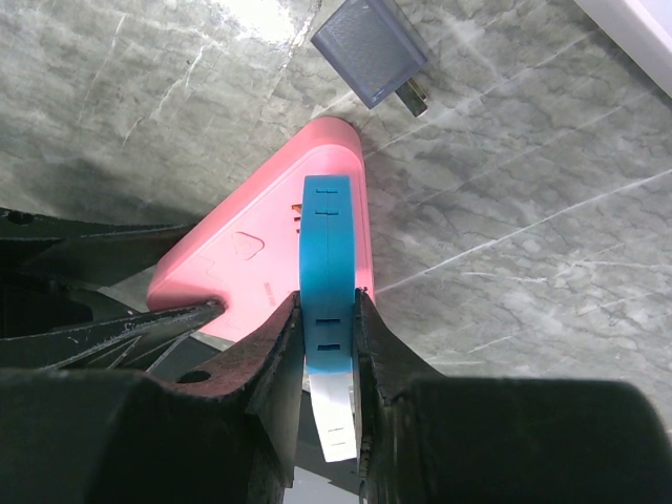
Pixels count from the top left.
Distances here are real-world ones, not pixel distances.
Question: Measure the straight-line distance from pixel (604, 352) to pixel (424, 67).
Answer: 215 millimetres

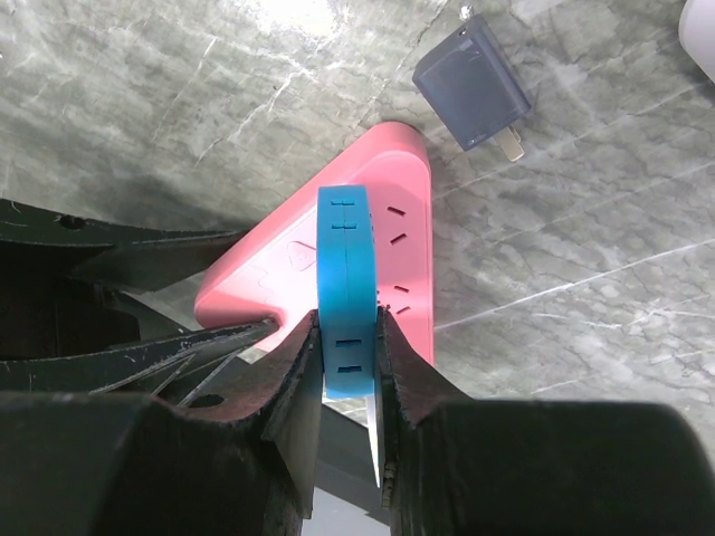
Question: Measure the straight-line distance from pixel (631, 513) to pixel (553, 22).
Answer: 170 millimetres

